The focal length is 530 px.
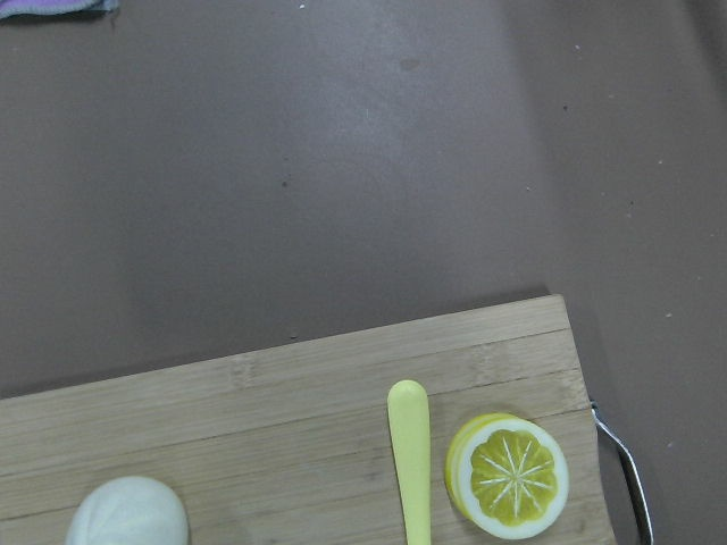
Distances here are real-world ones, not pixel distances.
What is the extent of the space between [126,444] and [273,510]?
0.291 feet

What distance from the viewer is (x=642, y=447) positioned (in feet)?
1.00

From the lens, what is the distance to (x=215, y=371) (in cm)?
29.5

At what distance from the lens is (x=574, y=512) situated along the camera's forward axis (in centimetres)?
28.1

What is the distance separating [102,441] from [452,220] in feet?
0.78

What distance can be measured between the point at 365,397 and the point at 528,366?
0.09m

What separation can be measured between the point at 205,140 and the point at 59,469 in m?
0.21

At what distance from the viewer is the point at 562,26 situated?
0.35 meters

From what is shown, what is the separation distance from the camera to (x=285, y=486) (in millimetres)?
285

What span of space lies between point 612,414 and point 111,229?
322 millimetres

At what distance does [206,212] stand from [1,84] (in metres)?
0.16

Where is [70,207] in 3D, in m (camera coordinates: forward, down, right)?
(0.329, -0.040, -0.184)

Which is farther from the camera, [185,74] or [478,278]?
[185,74]

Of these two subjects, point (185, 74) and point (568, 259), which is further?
point (185, 74)

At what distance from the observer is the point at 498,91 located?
340 millimetres

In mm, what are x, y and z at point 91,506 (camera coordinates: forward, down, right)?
(257, 116, -134)

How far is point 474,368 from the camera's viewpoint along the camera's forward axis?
11.57 inches

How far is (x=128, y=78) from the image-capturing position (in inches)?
13.48

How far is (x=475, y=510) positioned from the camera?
0.875 feet

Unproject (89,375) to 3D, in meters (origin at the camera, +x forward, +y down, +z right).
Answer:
(0.312, 0.062, -0.164)
